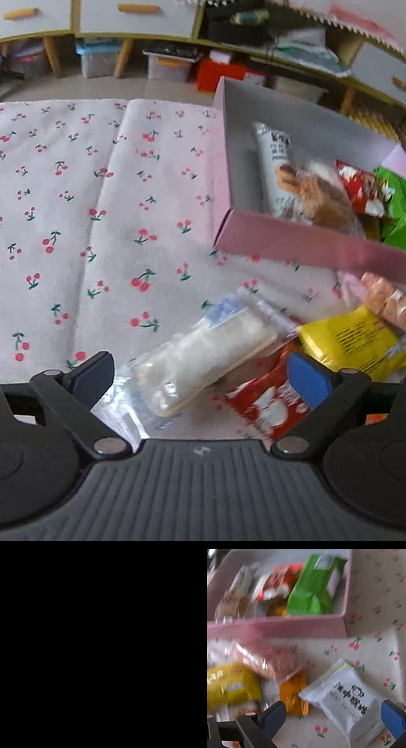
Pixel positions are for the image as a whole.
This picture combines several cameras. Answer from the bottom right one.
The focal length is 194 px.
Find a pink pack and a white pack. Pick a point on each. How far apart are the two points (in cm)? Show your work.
Pink pack: at (271, 660), depth ≈ 19.2 cm
White pack: at (348, 699), depth ≈ 18.1 cm
Offset across the image ≈ 8.7 cm
Depth offset = 19.2 - 18.1 = 1.1 cm
Total distance = sqrt(offset across the image^2 + depth offset^2) = sqrt(8.7^2 + 1.1^2) = 8.8 cm
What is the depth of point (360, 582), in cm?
25.9
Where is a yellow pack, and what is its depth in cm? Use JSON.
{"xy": [229, 686], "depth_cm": 19.4}
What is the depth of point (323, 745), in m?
0.179
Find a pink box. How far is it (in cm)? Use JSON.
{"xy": [271, 630], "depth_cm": 22.5}
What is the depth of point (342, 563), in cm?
24.2
